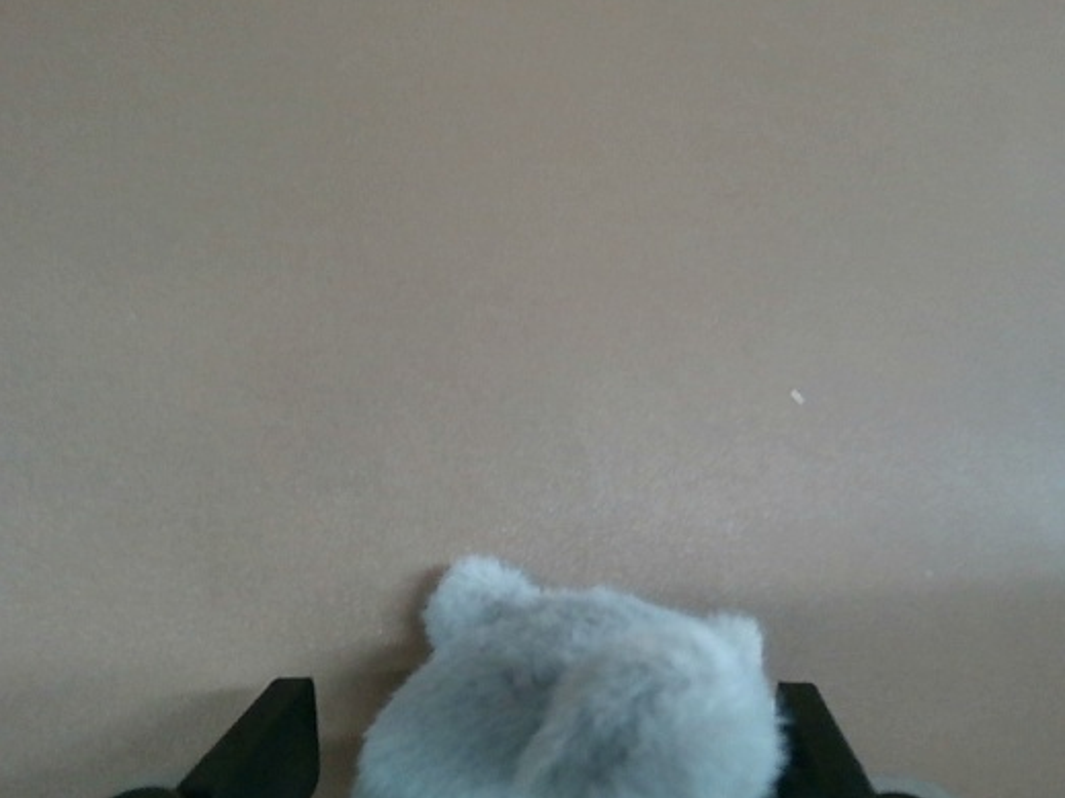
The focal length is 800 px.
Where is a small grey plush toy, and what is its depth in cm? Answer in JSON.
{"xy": [577, 757], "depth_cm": 11.6}
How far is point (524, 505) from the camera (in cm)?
19.6
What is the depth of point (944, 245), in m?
0.270
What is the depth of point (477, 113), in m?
0.214
